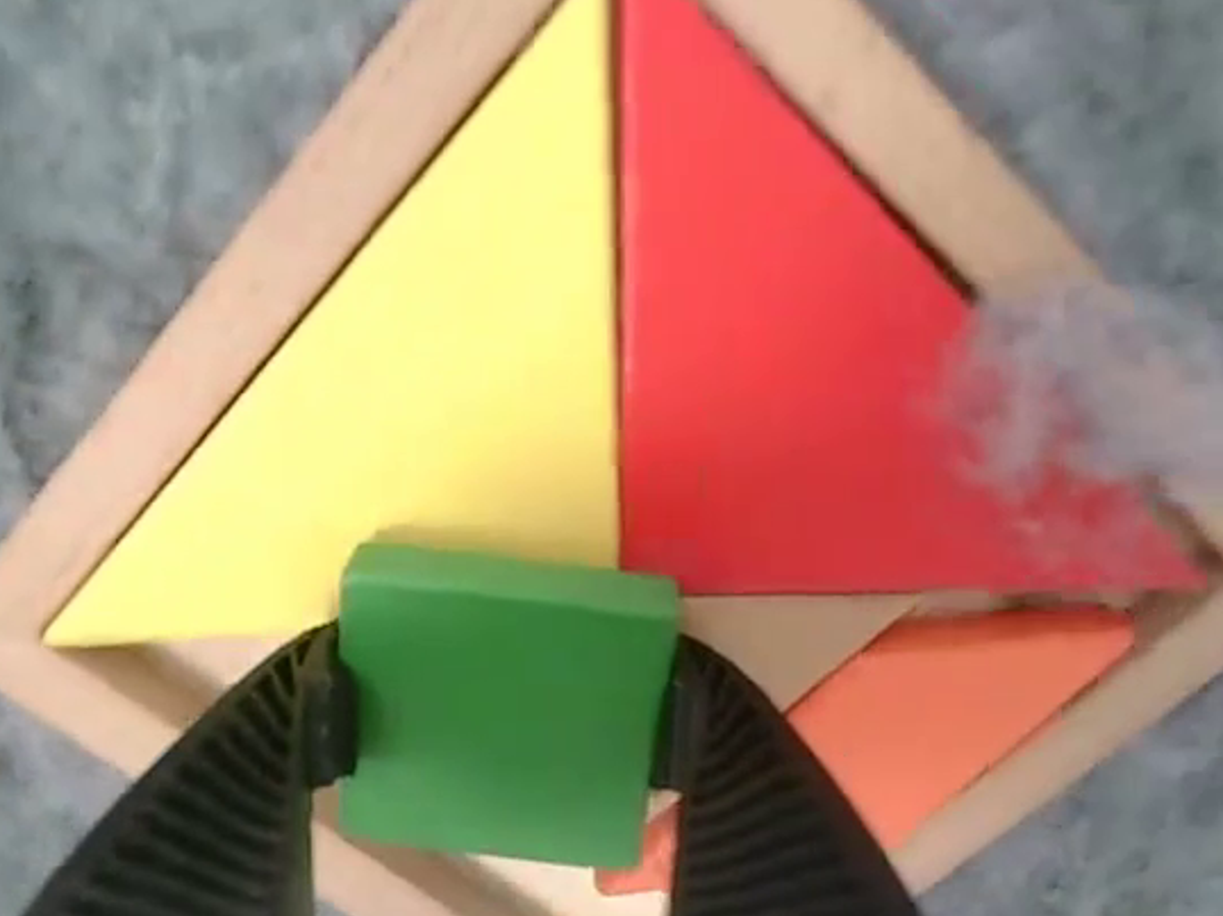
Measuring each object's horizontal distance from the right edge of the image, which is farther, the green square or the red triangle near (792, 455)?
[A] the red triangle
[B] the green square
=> B
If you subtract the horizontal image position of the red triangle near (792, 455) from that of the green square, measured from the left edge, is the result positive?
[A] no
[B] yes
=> A
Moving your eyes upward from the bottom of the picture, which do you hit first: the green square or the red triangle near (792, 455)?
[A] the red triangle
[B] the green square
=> B
